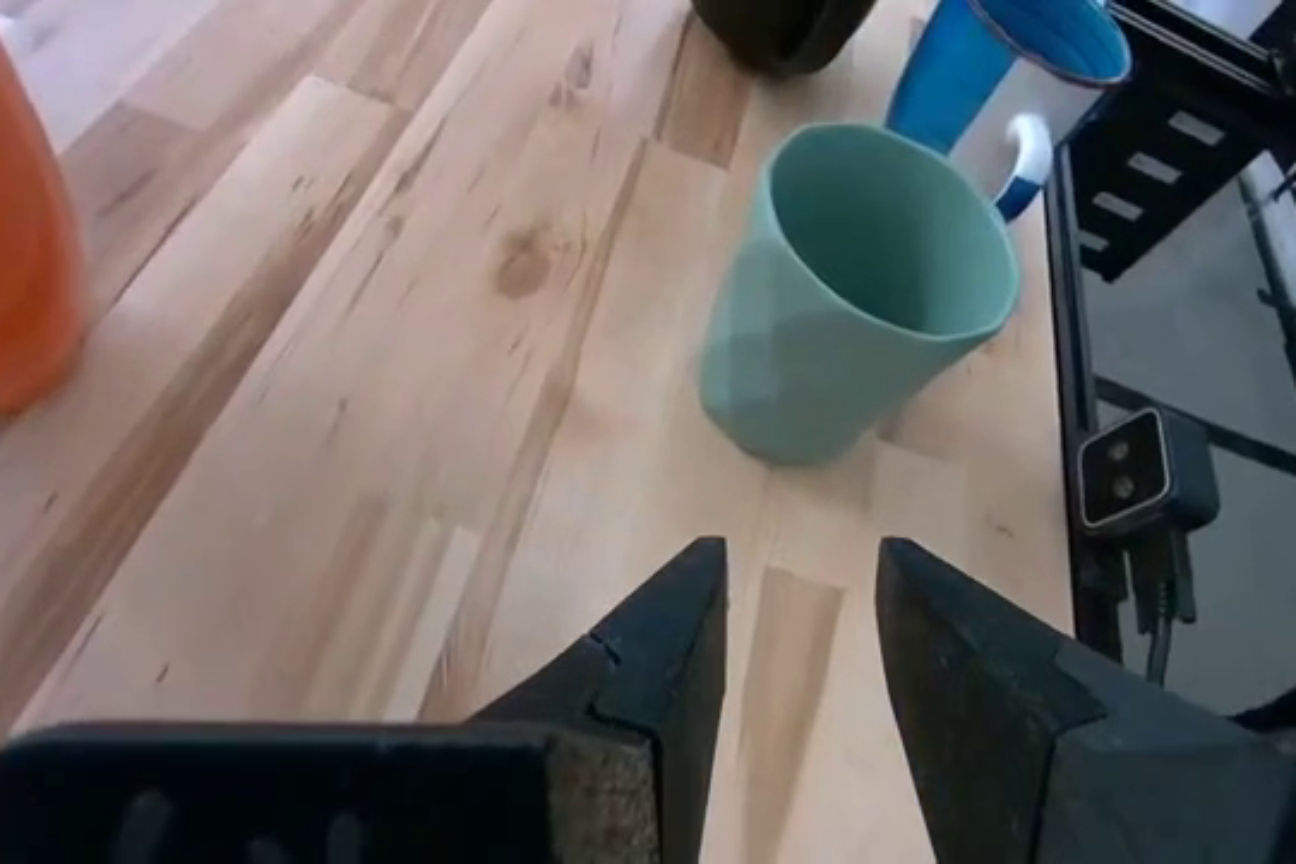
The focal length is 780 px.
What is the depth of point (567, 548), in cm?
25.6
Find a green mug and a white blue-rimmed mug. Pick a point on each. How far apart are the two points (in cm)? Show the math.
Green mug: pixel (872, 277), depth ≈ 29.8 cm
White blue-rimmed mug: pixel (1016, 61), depth ≈ 31.8 cm
Gap in the image plane ≈ 11.3 cm
Depth gap = 31.8 - 29.8 = 2.0 cm
Straight-line distance = √(gap in the image plane² + depth gap²) = √(11.3² + 2.0²) = 11.5 cm
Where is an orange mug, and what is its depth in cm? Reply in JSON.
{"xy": [25, 241], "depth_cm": 18.4}
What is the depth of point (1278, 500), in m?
1.798
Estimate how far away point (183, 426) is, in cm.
23.3
